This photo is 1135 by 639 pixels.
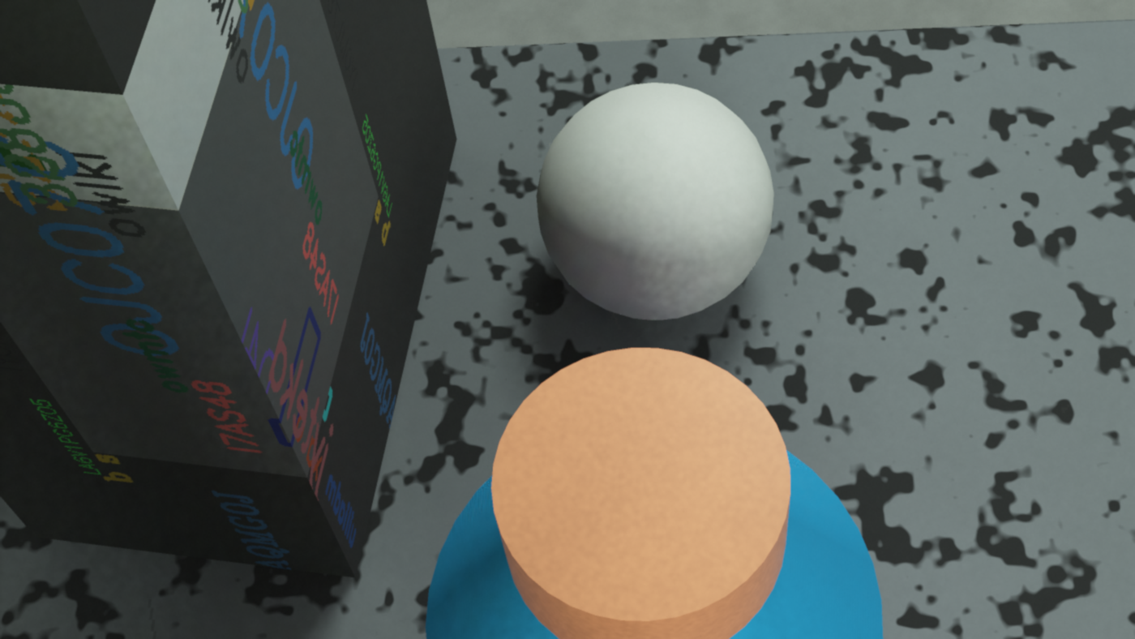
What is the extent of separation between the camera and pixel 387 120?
299 mm

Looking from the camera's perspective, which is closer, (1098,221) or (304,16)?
(304,16)

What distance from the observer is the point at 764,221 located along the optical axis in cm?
31.0

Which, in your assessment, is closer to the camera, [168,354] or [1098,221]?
[168,354]

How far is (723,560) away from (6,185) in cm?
9.8

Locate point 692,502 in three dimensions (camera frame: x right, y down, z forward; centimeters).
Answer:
(1.2, 1.8, 17.5)

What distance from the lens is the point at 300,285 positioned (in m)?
0.258

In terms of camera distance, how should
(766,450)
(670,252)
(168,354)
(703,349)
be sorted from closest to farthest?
(766,450) → (168,354) → (670,252) → (703,349)

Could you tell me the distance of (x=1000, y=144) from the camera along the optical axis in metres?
0.345

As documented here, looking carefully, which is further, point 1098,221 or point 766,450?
point 1098,221

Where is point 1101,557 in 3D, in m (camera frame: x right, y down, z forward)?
(0.092, 0.041, 0.302)

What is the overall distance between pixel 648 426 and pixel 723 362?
0.148 m

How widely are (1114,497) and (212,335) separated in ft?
0.534

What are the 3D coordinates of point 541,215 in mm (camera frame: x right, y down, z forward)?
(-5, -19, 313)

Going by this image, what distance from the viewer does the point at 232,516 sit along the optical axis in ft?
0.958

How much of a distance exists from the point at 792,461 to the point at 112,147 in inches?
3.47

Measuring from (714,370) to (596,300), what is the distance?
0.437ft

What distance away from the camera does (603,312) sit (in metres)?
0.333

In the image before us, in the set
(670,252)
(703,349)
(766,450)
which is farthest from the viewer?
(703,349)

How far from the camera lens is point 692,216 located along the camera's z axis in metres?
0.298

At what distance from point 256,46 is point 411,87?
0.280 ft

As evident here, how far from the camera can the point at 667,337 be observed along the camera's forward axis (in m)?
0.329

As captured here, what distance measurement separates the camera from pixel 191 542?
30.7cm
